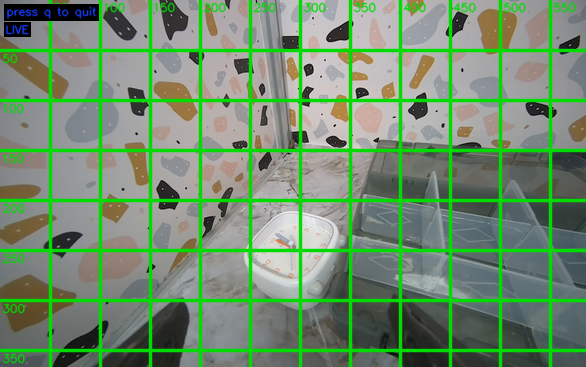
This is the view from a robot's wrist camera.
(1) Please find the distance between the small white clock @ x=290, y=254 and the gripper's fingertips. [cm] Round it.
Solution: 12
